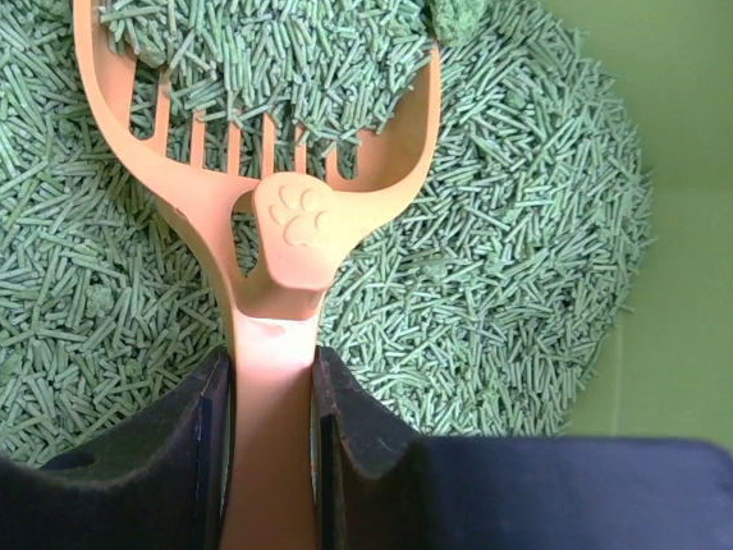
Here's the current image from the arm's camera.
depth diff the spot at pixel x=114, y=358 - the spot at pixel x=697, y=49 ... -0.042 m
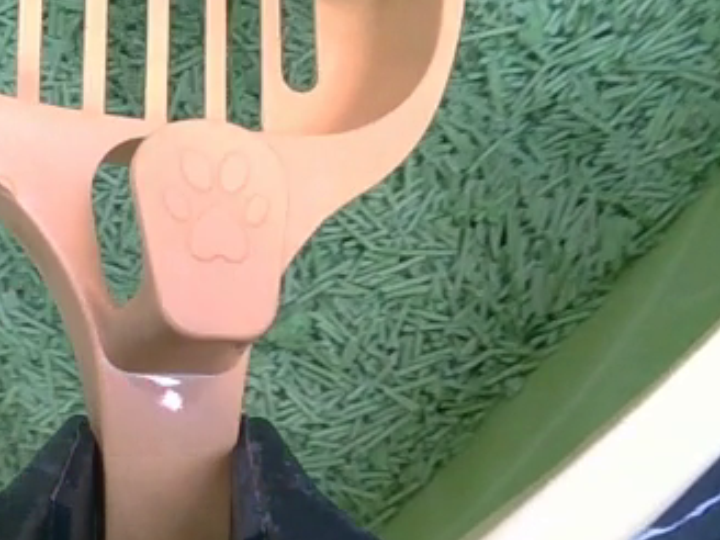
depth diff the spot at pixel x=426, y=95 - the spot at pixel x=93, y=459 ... 0.030 m
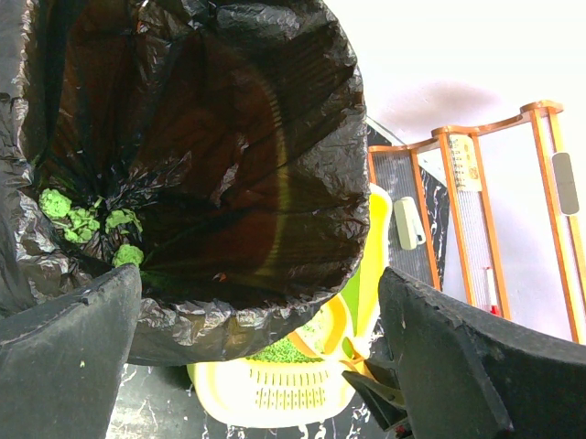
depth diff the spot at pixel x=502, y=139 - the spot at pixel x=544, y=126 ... 0.120 m
